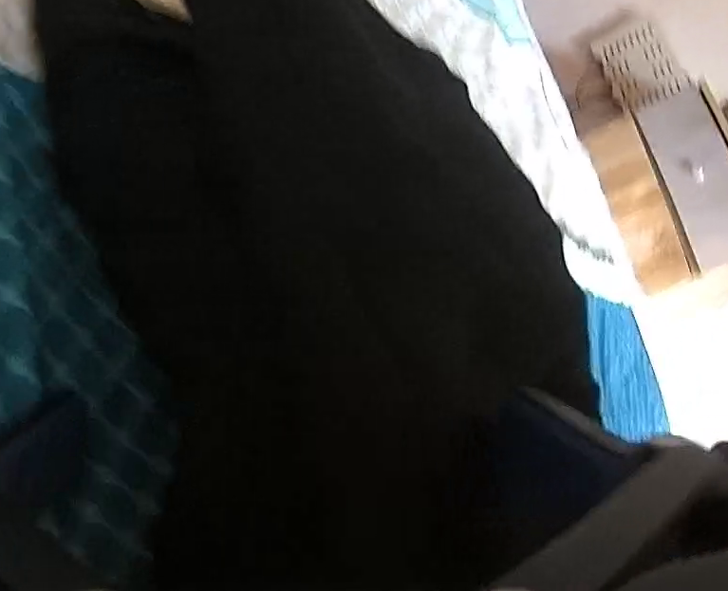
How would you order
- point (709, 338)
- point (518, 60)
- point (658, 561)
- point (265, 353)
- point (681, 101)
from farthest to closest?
1. point (709, 338)
2. point (681, 101)
3. point (518, 60)
4. point (265, 353)
5. point (658, 561)

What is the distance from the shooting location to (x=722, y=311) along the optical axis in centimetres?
162.2

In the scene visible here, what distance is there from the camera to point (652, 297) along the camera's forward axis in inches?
51.69

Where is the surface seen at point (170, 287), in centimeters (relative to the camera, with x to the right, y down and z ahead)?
(-4.2, -0.1, 15.1)

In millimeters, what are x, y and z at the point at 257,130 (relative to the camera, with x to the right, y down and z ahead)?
(-23, -36, 151)

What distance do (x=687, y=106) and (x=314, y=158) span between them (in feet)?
4.602

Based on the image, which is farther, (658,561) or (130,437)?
(130,437)

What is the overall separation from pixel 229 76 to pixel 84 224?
4.9 cm

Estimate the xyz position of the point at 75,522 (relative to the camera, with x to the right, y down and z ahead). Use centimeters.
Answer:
(-5.6, 4.6, 12.8)

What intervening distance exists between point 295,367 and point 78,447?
0.046m

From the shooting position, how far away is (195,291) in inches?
5.94

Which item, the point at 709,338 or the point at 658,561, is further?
the point at 709,338

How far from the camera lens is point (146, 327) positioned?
0.500 ft

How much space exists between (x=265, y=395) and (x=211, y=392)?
0.039 feet

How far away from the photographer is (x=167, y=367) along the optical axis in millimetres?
151

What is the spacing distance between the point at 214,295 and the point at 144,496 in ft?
0.152

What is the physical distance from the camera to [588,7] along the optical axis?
75.76 inches

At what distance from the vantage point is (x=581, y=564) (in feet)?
0.232

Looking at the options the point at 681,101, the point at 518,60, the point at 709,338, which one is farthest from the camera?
the point at 709,338

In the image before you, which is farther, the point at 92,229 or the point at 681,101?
the point at 681,101

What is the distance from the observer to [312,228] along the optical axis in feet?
0.483

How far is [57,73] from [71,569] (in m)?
0.137

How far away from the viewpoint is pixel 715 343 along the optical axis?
1.636 m
